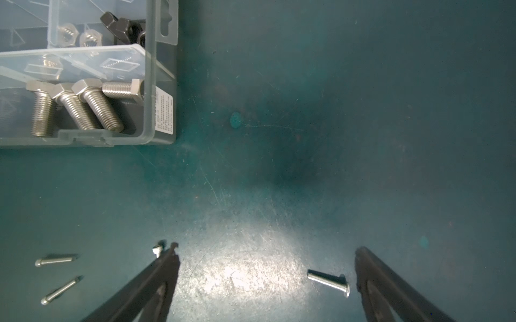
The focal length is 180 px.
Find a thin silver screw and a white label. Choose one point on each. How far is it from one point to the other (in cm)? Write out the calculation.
Thin silver screw: at (343, 286), depth: about 17.1 cm
White label: at (164, 123), depth: about 16.3 cm
Offset across the image: about 21.8 cm
Depth offset = 17.1 - 16.3 = 0.8 cm
Distance = sqrt(offset across the image^2 + depth offset^2) = sqrt(21.8^2 + 0.8^2) = 21.8 cm
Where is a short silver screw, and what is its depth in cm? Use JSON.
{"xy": [86, 87], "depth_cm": 17.1}
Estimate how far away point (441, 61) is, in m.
0.18
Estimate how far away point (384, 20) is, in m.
0.19
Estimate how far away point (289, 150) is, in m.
0.18
